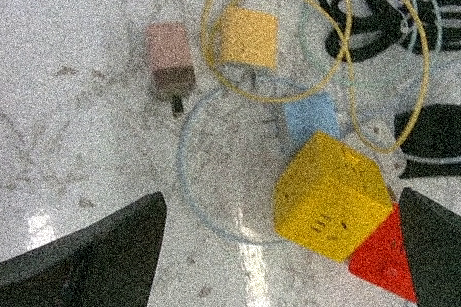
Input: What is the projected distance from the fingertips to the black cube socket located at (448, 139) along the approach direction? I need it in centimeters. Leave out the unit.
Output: 13.3
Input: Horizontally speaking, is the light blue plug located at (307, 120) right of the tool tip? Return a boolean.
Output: true
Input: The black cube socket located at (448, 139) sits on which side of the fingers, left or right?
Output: right
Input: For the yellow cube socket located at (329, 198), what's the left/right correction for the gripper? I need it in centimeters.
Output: 3.0 right
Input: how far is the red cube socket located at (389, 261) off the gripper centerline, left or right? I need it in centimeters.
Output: 7.4 right
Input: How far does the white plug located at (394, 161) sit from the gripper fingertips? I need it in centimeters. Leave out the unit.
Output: 22.6
